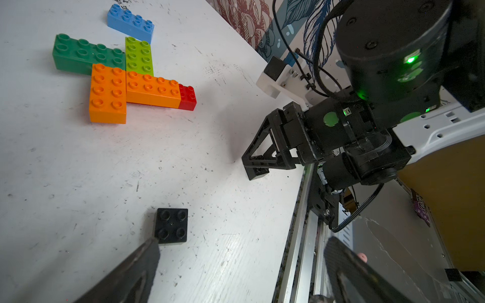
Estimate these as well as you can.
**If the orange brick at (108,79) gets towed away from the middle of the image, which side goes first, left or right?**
left

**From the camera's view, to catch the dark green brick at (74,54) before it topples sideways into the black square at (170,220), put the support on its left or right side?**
right

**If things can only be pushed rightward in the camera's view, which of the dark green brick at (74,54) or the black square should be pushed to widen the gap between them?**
the black square

